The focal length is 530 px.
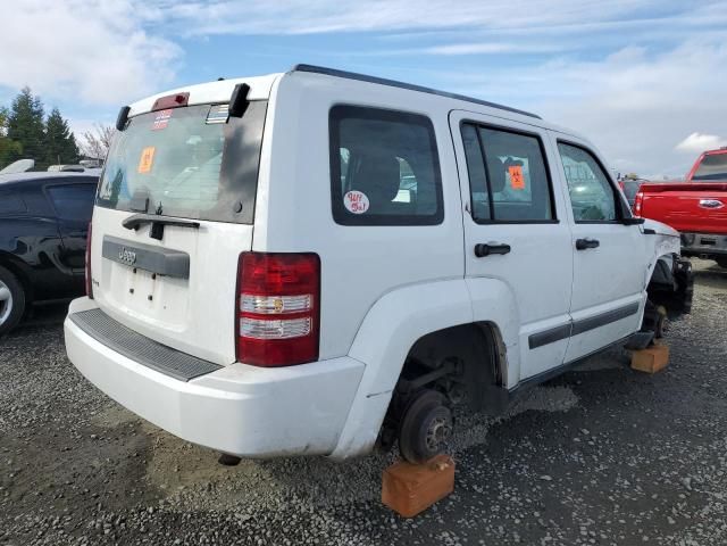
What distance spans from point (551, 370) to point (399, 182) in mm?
1645

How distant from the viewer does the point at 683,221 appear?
7875 mm

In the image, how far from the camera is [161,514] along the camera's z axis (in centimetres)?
249

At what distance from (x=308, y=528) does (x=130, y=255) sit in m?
1.53

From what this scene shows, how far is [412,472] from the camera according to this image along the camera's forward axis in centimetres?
253

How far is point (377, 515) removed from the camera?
100 inches

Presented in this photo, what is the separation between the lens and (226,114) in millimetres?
2174

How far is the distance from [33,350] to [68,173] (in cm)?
188

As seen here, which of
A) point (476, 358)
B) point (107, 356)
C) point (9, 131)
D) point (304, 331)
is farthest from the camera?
point (9, 131)

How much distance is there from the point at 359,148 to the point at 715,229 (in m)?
7.31

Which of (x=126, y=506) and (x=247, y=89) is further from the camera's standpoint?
(x=126, y=506)

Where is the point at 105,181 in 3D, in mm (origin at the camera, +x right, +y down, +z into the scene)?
(-1500, -531, 3074)

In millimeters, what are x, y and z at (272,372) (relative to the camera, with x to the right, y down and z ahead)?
(-337, 366, 1951)

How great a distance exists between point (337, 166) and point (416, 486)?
1489mm

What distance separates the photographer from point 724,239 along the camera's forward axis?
7504mm

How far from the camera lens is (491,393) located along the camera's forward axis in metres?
2.85

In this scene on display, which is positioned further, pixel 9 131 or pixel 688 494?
pixel 9 131

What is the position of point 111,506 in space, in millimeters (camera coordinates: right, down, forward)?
(-1207, 1120, 2541)

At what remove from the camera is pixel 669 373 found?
4.54 m

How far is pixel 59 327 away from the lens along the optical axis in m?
5.27

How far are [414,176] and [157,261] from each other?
1208 millimetres

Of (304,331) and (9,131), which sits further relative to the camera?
(9,131)

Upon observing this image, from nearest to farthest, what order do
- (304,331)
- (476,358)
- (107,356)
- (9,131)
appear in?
(304,331)
(107,356)
(476,358)
(9,131)
